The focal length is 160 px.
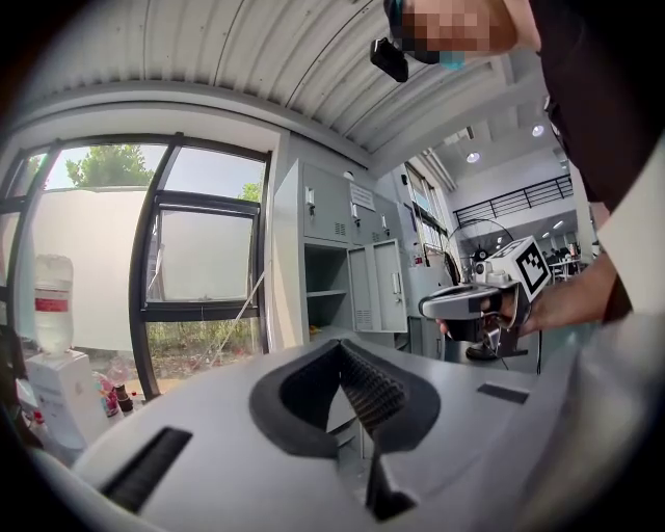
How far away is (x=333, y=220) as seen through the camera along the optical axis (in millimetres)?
790

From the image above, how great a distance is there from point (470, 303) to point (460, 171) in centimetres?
706.8

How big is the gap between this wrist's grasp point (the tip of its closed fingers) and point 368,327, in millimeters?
683

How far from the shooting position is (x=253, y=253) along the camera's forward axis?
1.202 meters

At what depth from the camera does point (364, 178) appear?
1.821 meters

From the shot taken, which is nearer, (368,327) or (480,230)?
(368,327)

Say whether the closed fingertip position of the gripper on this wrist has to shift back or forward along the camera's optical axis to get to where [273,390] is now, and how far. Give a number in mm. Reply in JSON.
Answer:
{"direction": "back", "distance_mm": 59}

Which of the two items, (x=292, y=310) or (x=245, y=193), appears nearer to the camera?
(x=292, y=310)

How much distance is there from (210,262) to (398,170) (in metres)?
3.134

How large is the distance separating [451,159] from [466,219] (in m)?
2.174

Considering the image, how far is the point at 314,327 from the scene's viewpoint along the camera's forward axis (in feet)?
2.548

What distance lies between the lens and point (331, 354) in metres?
0.094

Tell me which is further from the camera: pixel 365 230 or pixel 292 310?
pixel 365 230

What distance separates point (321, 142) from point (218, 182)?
44.13 inches

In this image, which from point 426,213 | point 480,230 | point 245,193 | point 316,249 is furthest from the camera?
point 480,230

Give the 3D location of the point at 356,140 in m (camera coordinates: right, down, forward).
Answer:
(0.262, -1.553, 1.661)

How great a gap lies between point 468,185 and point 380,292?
6.515 meters

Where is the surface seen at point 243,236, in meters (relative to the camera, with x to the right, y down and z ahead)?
(-0.785, -0.238, 1.213)

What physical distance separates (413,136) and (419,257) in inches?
54.10

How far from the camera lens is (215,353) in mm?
908

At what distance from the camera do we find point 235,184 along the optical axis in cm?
119.9

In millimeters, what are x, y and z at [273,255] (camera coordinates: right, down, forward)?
(-393, -58, 952)

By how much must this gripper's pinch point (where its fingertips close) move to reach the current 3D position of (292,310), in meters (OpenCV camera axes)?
(-0.200, 0.150, 0.554)

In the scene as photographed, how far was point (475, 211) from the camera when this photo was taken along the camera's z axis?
429.7 centimetres

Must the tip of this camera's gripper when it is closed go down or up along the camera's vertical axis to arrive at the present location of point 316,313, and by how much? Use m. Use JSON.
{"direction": "down", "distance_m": 0.287}

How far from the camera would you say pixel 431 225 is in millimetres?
3813

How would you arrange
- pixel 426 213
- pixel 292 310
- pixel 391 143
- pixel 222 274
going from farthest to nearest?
pixel 426 213
pixel 391 143
pixel 222 274
pixel 292 310
